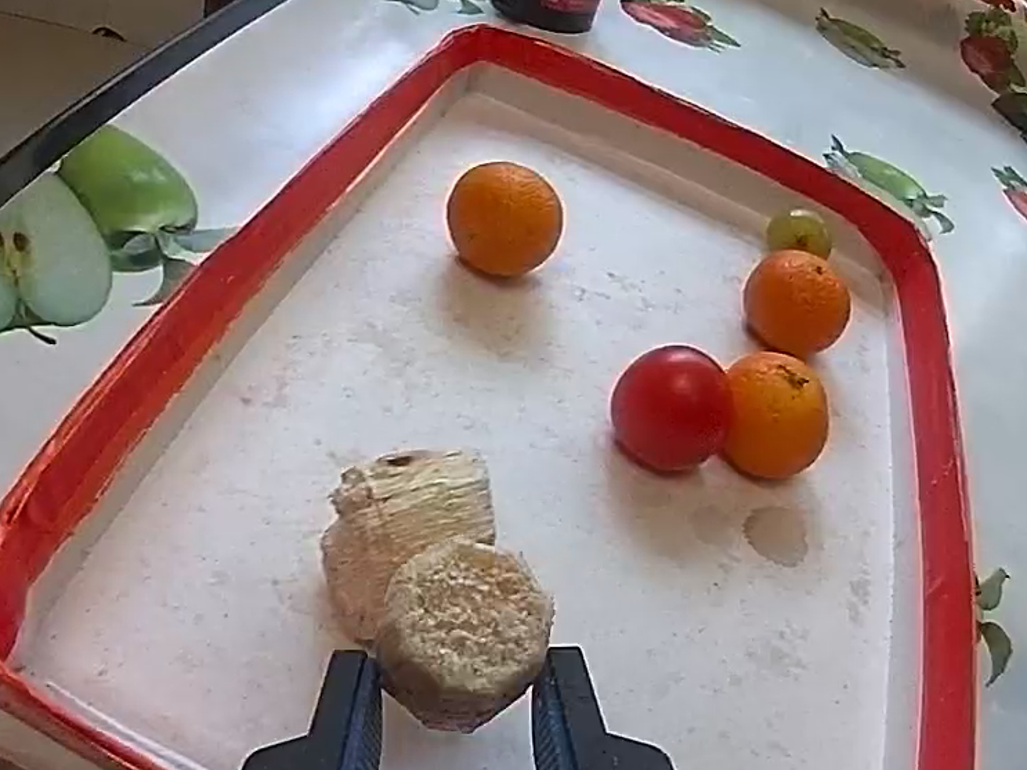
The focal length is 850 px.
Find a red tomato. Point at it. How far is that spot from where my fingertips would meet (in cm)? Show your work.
Where the fingertips would meet: at (450, 677), depth ≈ 13.1 cm
Red tomato: at (668, 400), depth ≈ 20.8 cm
Forward = object depth - fingertip depth = 20.8 - 13.1 = 7.7 cm
Right of the fingertips ≈ 5.4 cm
Down from the fingertips ≈ -4.8 cm
Straight-line distance = sqrt(forward^2 + right^2 + down^2) = sqrt(7.7^2 + 5.4^2 + (-4.8)^2) = 10.6 cm
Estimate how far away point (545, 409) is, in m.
0.23
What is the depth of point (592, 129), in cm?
32.7
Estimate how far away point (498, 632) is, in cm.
11.1
